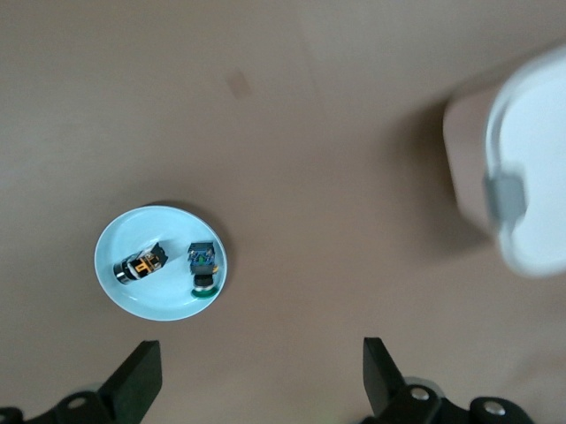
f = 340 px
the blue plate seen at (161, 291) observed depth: 529 millimeters
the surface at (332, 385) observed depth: 626 millimeters
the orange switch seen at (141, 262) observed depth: 472 millimeters
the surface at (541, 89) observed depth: 336 millimeters
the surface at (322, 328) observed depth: 583 millimeters
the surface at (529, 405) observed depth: 690 millimeters
